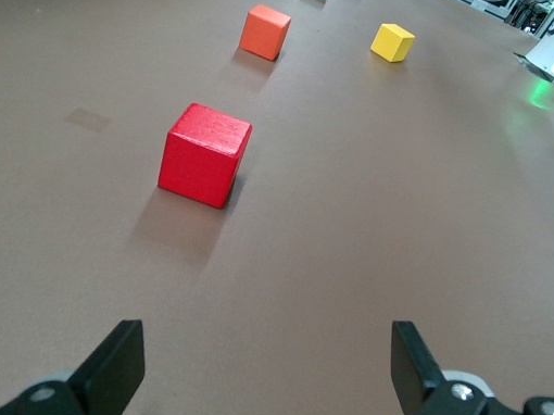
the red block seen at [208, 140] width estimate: 5.1 centimetres
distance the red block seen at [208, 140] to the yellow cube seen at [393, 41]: 53.2 centimetres
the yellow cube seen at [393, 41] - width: 6.1 centimetres
